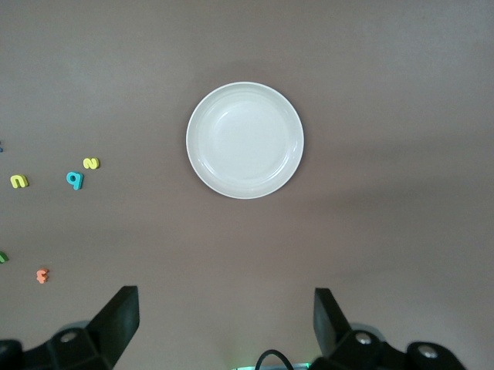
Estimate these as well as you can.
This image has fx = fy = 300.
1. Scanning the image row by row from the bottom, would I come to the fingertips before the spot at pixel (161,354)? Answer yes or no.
No
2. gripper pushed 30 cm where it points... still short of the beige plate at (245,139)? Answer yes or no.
Yes
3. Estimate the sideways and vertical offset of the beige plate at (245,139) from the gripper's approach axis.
0.8 cm right, 10.0 cm up
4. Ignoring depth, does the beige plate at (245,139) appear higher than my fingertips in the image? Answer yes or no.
Yes
